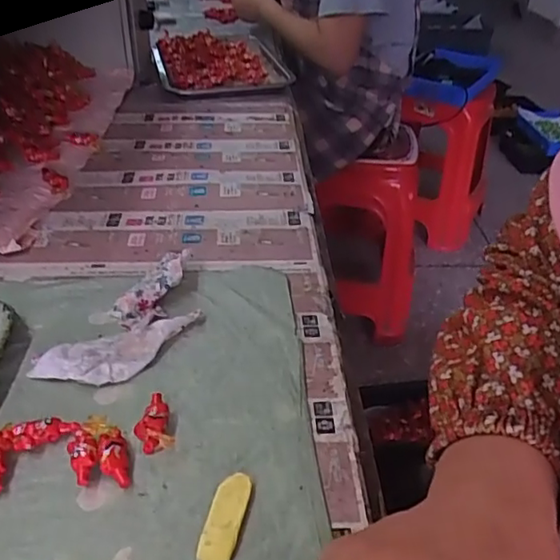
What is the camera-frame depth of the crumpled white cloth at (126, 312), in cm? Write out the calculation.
Edge pixels: (31, 378), (189, 251)
Real size across the view ~ 16.4 cm
Apparent size = sqrt((189 - 31)**2 + (378 - 251)**2) = 203 px
Focal length ~ 580 px
Distance from the camera = focal length * real size / apparent size = 580 * 16.4 / 203 = 46.9 cm
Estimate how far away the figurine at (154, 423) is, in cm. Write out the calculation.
Edge pixels: (154, 392), (154, 453)
Real size across the view ~ 4.1 cm
Apparent size = 453 - 392 = 61 px
Distance from the camera = focal length * real size / apparent size = 580 * 4.1 / 61 = 39.0 cm
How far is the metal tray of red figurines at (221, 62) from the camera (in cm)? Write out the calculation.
Edge pixels: (160, 80), (292, 73)
Real size across the view ~ 22.8 cm
Apparent size = sqrt((292 - 160)**2 + (80 - 73)**2) = 132 px
Distance from the camera = focal length * real size / apparent size = 580 * 22.8 / 132 = 100.2 cm
